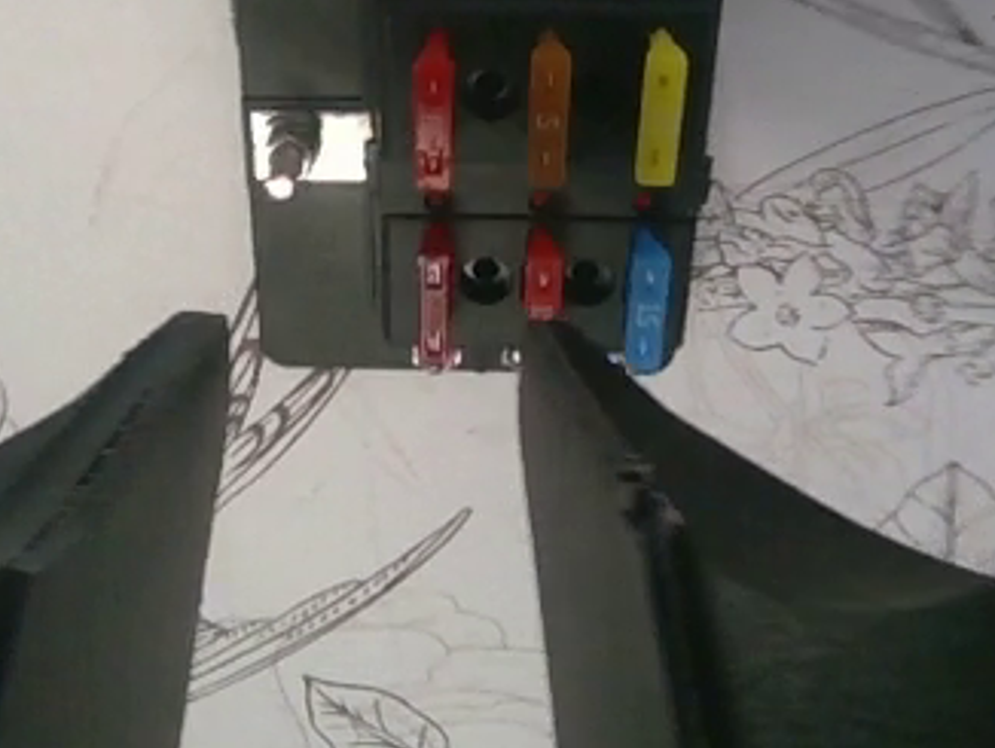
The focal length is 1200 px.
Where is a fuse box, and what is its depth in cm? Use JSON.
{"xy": [480, 38], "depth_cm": 16.2}
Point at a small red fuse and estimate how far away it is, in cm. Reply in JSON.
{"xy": [437, 245], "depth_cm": 17.4}
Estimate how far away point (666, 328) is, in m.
0.181
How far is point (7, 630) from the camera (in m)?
0.065
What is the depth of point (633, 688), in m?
0.087
